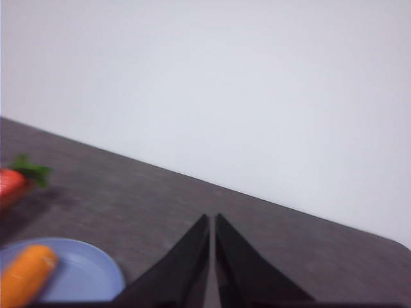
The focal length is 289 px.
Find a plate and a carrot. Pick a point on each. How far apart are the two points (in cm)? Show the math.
Plate: pixel (91, 273), depth ≈ 42.2 cm
Carrot: pixel (26, 275), depth ≈ 35.1 cm
Difference across the image ≈ 5.6 cm
Depth difference = 42.2 - 35.1 = 7.1 cm
Total distance = √(difference across the image² + depth difference²) = √(5.6² + 7.1²) = 9.0 cm
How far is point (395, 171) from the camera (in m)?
0.67
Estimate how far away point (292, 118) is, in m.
0.67
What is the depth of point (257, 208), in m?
0.72
